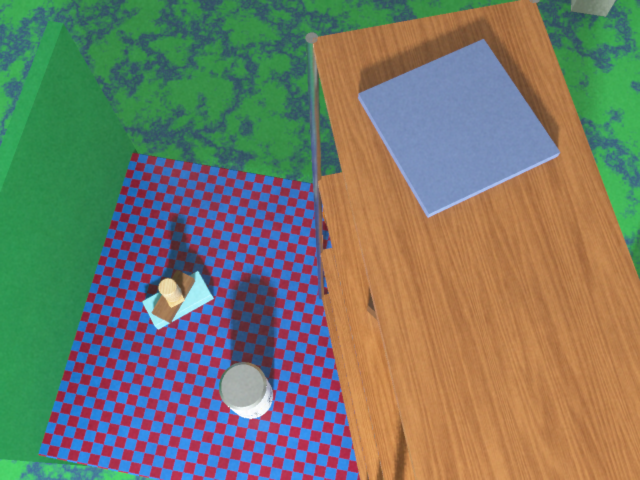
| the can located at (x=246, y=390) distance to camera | 95.0 cm |
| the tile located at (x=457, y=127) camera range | 44.1 cm |
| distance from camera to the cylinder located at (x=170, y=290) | 102.5 cm |
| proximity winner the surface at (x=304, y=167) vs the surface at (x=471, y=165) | The surface at (x=471, y=165) |
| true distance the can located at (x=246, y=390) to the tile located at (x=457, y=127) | 60.9 cm |
